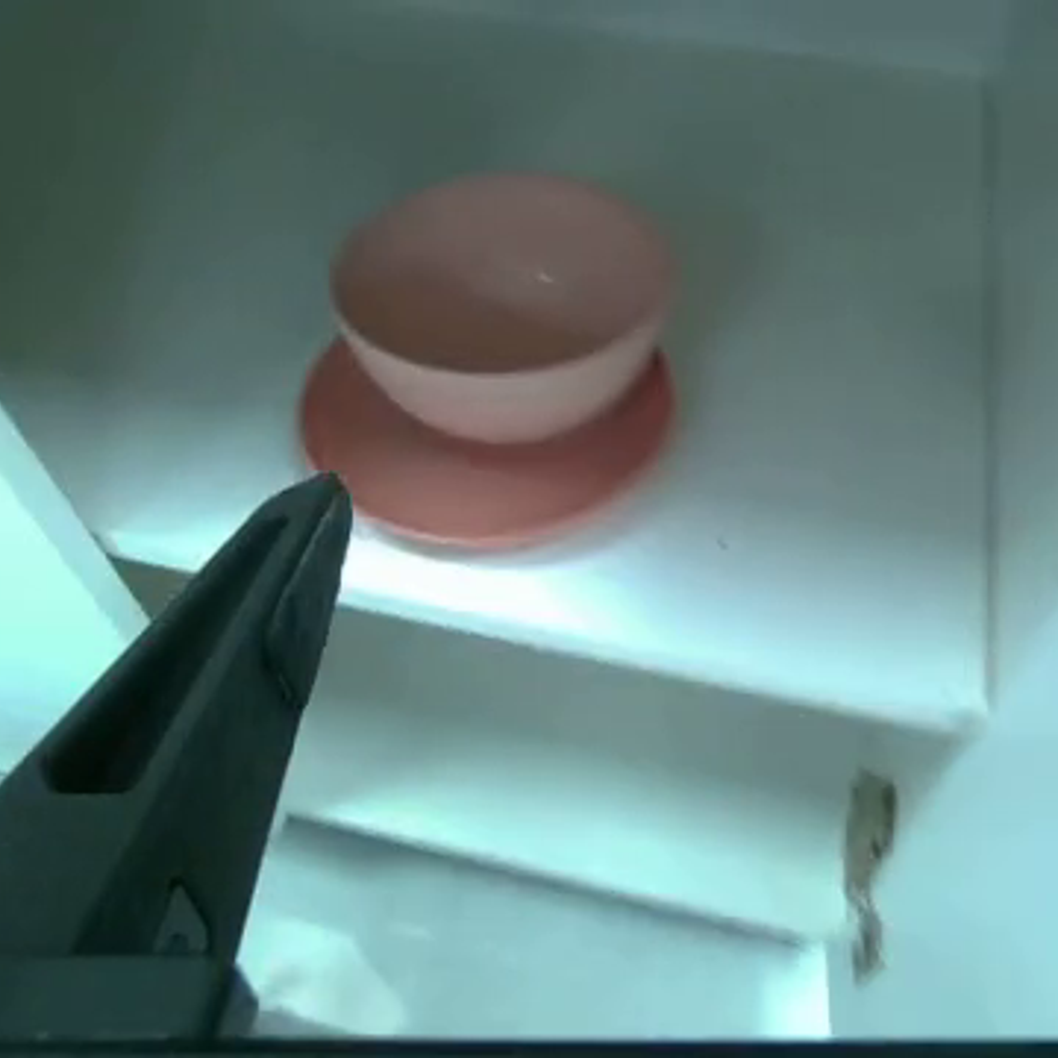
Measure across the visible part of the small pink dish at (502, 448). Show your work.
Actual size ≈ 15.4 cm
Edges: (305, 441), (658, 454)
Size in the image = √((658 - 305)² + (454 - 441)²) = 353 px
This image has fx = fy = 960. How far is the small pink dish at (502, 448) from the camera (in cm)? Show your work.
Depth = focal length · actual size / size in the image = 960 · 15.4 / 353 = 41.9 cm
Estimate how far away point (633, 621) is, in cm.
38.3
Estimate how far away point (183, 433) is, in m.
0.44
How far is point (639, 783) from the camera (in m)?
0.61
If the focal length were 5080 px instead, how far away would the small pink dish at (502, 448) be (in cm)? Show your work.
Depth = focal length · actual size / size in the image = 5080 · 15.4 / 353 = 221.6 cm
